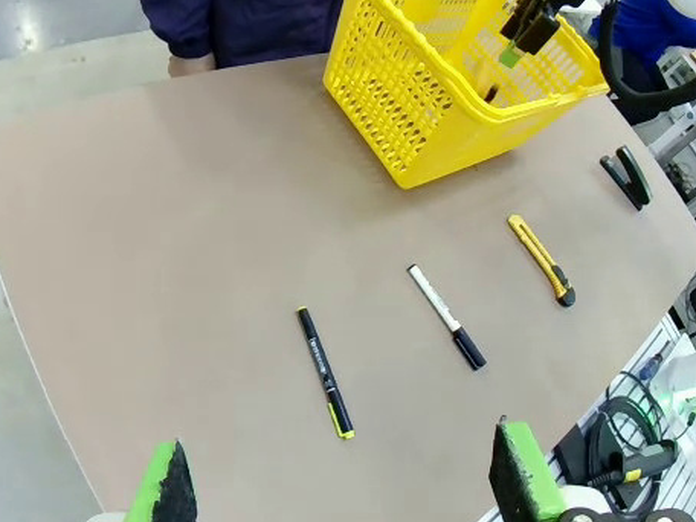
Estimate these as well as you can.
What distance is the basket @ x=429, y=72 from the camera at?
~537 millimeters.

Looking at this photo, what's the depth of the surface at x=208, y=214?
~547 millimeters.

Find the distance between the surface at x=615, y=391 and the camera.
~895 millimeters.

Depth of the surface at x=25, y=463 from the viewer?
~1081 millimeters.

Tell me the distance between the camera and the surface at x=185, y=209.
~538 millimeters.

